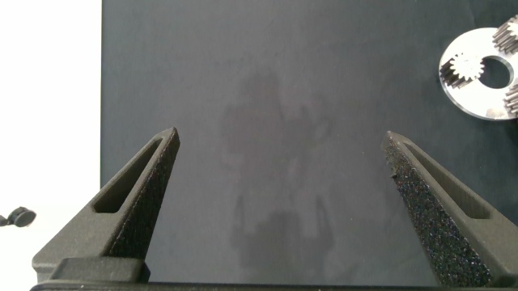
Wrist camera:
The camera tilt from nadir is 11 deg.
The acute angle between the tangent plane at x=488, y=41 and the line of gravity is 85 deg.
